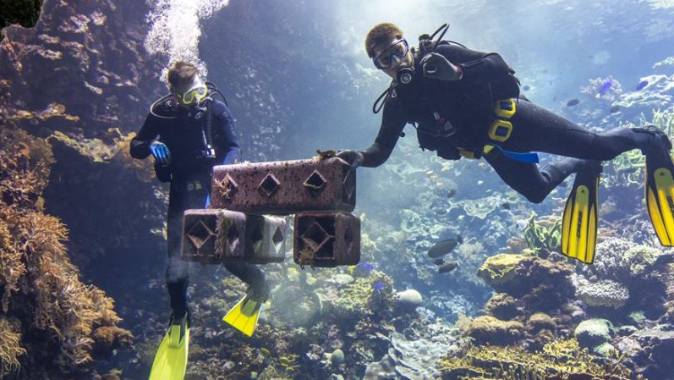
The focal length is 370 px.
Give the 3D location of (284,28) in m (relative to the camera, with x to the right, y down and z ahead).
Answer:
(-2.65, -8.19, 18.60)

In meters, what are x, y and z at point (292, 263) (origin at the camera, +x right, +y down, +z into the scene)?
(-1.41, 2.33, 11.60)

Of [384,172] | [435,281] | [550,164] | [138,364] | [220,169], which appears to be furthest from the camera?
[384,172]

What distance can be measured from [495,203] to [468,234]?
2383 mm

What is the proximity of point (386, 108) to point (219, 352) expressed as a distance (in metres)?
5.30

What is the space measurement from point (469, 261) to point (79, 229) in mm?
13467

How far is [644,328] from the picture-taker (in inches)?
267

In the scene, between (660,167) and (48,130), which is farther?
(48,130)

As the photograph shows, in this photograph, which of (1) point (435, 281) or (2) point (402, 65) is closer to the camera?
(2) point (402, 65)

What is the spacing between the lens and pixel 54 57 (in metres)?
8.08

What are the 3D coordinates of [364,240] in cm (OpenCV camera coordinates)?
(112, 203, 1467)

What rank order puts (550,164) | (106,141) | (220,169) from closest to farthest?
(220,169) → (550,164) → (106,141)

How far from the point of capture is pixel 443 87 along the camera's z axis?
3.96 meters

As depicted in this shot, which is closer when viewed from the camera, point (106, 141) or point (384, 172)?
point (106, 141)

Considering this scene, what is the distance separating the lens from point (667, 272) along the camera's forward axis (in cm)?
757

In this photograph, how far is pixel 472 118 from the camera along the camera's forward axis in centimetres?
406

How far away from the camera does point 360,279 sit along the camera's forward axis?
10.2 metres

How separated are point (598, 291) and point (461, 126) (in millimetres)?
5866

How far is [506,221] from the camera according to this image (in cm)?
1713

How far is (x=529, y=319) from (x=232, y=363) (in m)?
5.67

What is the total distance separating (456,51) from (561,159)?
2.61 m

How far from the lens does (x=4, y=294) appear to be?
4.59m

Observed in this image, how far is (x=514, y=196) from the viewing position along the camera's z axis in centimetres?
1774
